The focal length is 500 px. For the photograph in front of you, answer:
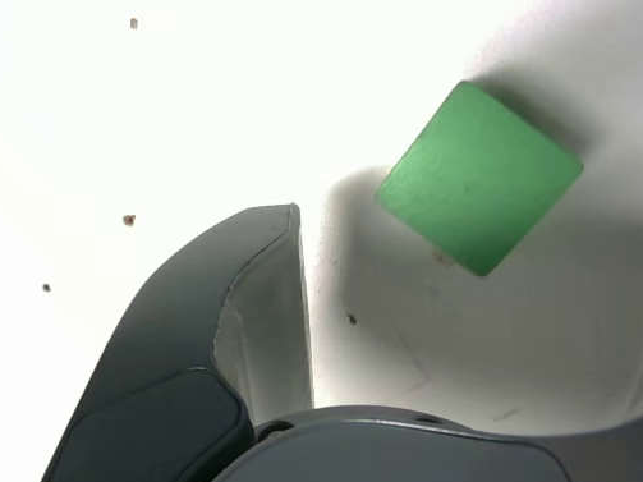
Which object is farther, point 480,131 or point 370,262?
point 370,262

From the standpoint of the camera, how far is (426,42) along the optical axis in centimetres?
16.9

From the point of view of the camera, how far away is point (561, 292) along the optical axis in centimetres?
18.0

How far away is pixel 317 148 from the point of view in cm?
18.4

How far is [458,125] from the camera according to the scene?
0.459 ft

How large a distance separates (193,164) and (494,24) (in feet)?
0.383

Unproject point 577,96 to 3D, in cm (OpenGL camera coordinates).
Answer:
(8.2, 4.6, -16.4)

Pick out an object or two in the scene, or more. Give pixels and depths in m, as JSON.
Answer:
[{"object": "green cube", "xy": [478, 179], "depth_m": 0.143}]

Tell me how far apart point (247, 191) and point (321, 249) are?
0.120 ft

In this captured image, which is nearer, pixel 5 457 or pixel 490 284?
pixel 490 284

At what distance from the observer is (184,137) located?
0.193 meters

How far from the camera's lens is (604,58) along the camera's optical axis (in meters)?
0.160

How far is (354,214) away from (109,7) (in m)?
0.122

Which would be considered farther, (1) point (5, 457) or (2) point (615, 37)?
(1) point (5, 457)

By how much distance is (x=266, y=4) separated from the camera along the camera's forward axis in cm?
17.6

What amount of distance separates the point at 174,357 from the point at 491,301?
139 mm

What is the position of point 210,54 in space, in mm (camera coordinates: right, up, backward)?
(-41, 69, -184)

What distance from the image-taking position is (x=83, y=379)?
0.232m
